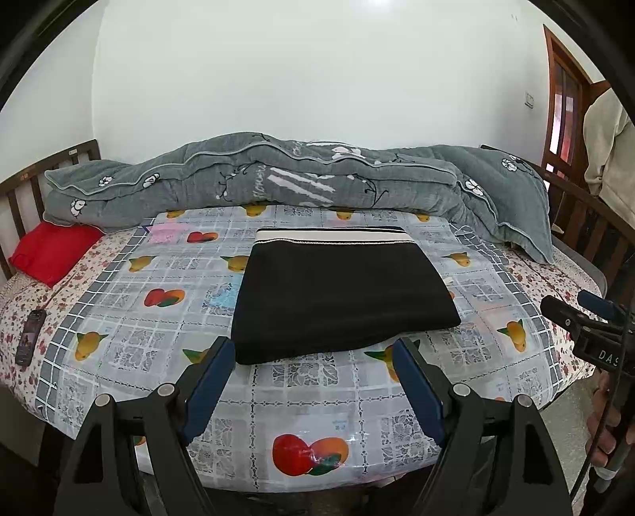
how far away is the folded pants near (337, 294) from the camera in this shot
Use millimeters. 350 mm.
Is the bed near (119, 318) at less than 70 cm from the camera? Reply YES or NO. YES.
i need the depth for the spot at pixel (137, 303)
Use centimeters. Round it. 35 cm.
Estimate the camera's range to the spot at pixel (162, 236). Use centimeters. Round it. 55 cm.
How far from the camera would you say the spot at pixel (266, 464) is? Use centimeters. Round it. 20 cm.
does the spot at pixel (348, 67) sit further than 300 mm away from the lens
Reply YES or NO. YES.
